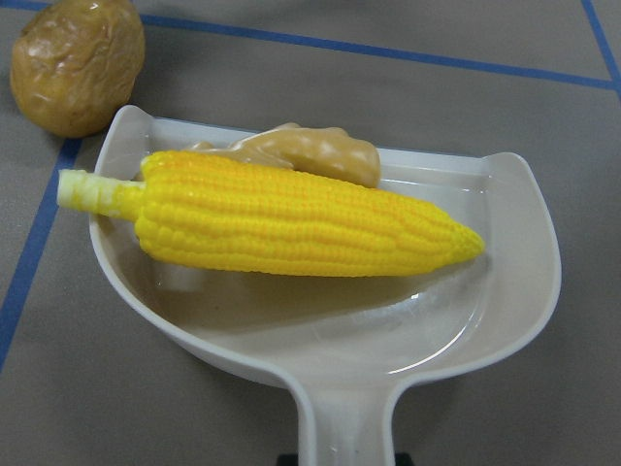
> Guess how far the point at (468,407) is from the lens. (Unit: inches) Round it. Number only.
9
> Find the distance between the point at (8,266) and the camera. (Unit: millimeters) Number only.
233
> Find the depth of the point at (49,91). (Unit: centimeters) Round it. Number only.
25
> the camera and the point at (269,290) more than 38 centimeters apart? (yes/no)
no
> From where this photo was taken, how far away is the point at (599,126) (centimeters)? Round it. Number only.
34
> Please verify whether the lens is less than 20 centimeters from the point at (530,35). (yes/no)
no
